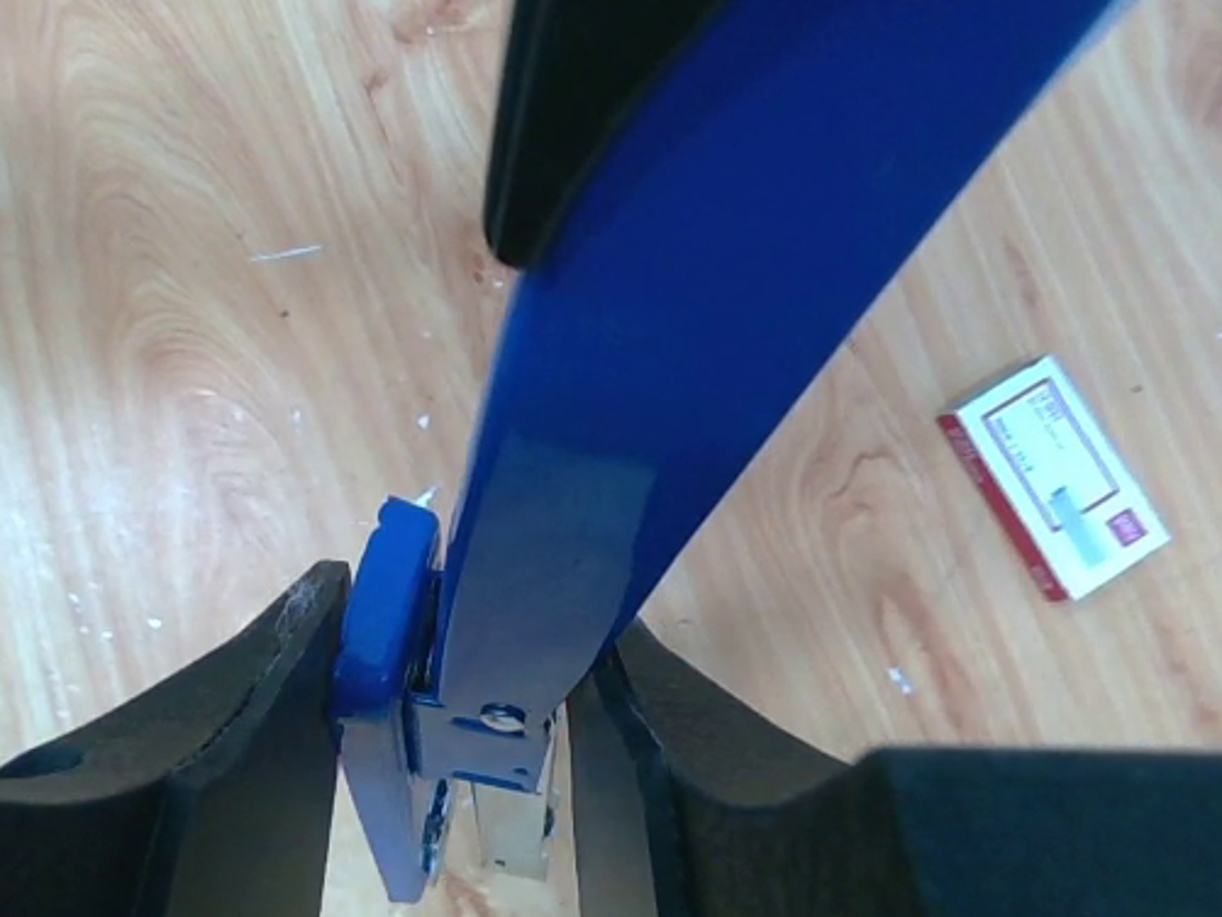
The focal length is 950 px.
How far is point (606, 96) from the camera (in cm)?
5.1
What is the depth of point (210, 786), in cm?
7.0
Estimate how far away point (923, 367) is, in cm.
31.1
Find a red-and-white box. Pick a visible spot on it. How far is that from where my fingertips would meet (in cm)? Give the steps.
Where the fingertips would meet: pixel (456, 592), depth ≈ 14.9 cm
Red-and-white box: pixel (1076, 515), depth ≈ 29.4 cm
Forward = object depth - fingertip depth = 29.4 - 14.9 = 14.5 cm
Right of the fingertips ≈ 18.7 cm
Down from the fingertips ≈ -0.4 cm
Straight-line distance = sqrt(forward^2 + right^2 + down^2) = sqrt(14.5^2 + 18.7^2 + (-0.4)^2) = 23.7 cm
